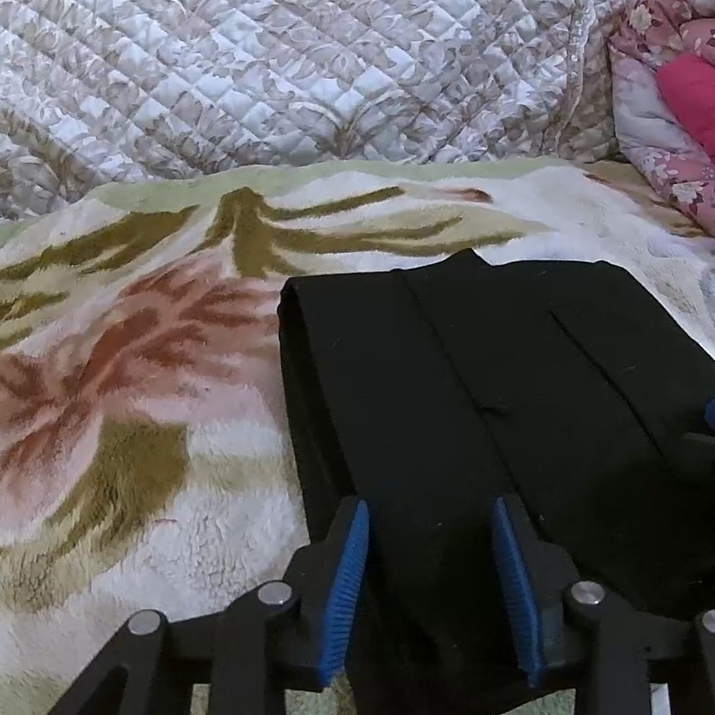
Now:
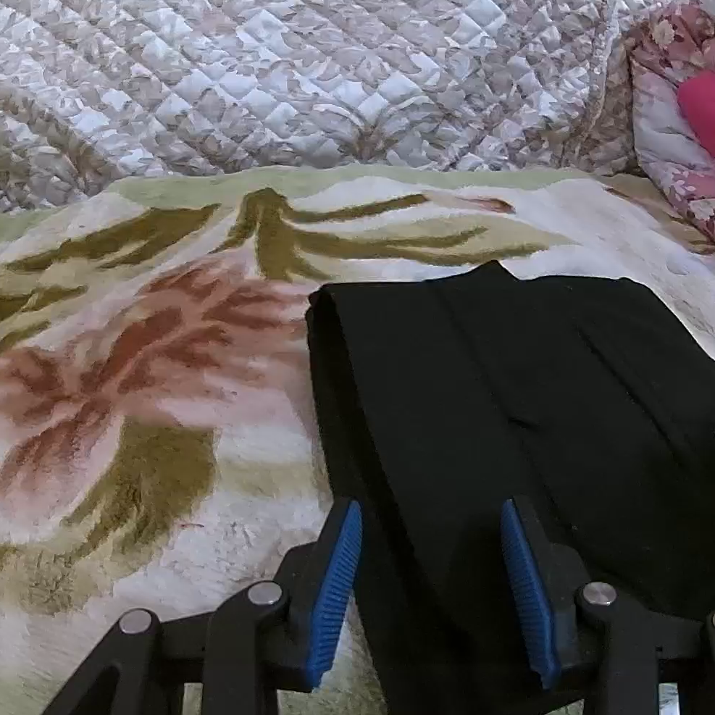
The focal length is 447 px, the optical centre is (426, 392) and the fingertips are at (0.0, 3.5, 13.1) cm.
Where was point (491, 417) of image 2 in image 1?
[459, 406]
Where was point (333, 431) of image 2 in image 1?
[301, 424]
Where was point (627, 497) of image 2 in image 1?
[600, 478]
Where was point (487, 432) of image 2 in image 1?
[452, 417]
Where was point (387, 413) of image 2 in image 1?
[351, 401]
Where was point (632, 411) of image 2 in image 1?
[606, 392]
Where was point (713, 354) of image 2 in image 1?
[696, 336]
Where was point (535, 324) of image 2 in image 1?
[508, 311]
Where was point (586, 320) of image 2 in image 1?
[561, 305]
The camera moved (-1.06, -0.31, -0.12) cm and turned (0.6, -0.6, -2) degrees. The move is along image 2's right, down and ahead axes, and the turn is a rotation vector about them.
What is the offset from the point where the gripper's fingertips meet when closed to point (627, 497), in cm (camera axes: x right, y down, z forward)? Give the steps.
Same point in image 1: (600, 478)
Lens distortion: too large to triangulate
Depth by eye ≈ 13.9 cm
Right of the camera ≈ 6.9 cm
Down from the camera ≈ 3.6 cm
Offset = (right, down, depth) − fingertips = (6.9, 3.6, 13.9) − (0.0, 3.5, 13.1) = (6.9, 0.1, 0.8) cm
Between the fingers? no
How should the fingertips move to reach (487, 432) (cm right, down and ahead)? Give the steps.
Same point in image 1: (452, 417)
Lens distortion: small
With the camera's turn undone = (452, 417) rotated by (-0.6, 0.6, 2) degrees = (456, 423)
Shift in x = 456 − 487 = -31 px
Pixels from centre = 456 − 426 = 30 px
Depth = (focal length × move right − pixels from centre × move ahead) ÷ shift = (447 × (-1.06) − 30 × (-0.12)) ÷ (-31) = (-473.82 − (-3.6)) ÷ (-31) = -470.22 ÷ (-31) = 15.2 cm
Right of the camera = (x − centre x) × depth ÷ focal length = (487 − 426) × 15.2 ÷ 447 = 2.1 cm
Down from the camera = (y − centre y) × depth ÷ focal length = (432 − 392) × 15.2 ÷ 447 = 1.4 cm
Offset = (right, down, depth) − fingertips = (2.1, 1.4, 15.2) − (0.0, 3.5, 13.1) = (2.1, -2.1, 2.1) cm
Between the fingers? no
